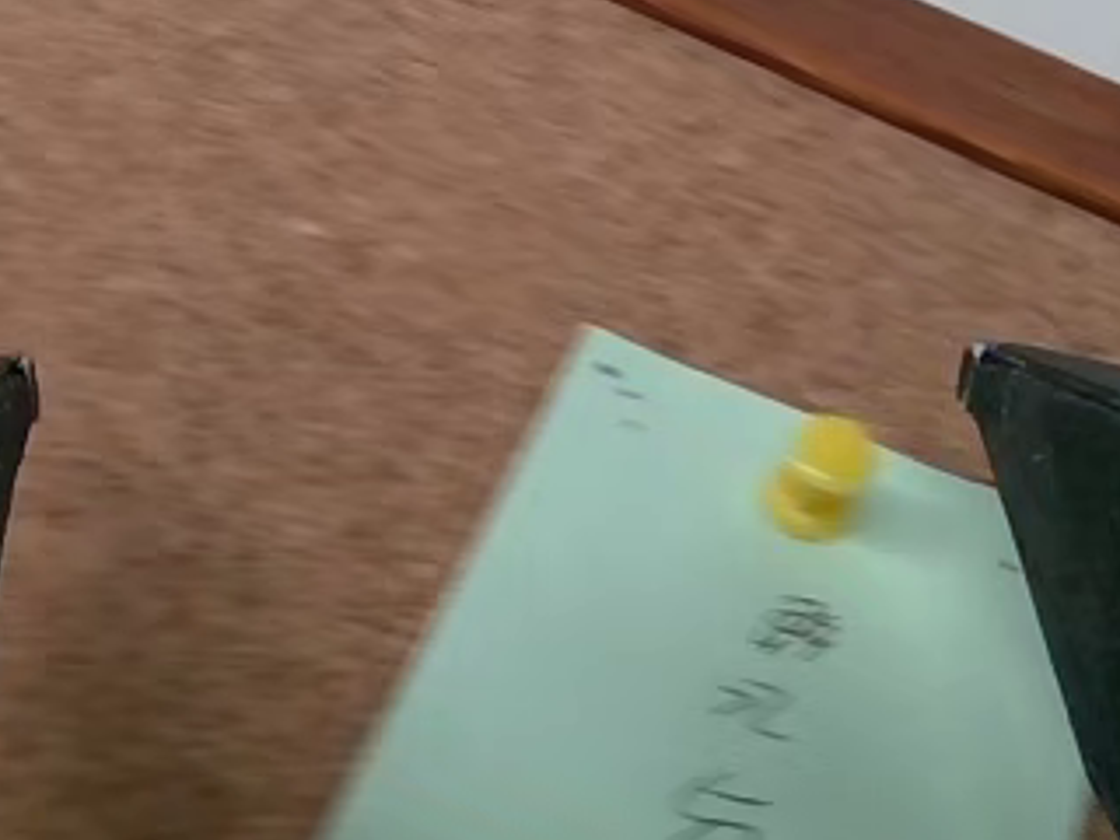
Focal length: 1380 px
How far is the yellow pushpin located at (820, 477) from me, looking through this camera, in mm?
Close to 111mm.
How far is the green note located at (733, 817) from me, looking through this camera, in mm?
Close to 103mm.
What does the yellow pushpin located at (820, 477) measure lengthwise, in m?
close to 0.01m
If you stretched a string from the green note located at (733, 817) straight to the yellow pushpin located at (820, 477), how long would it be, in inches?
Somewhere around 1in.
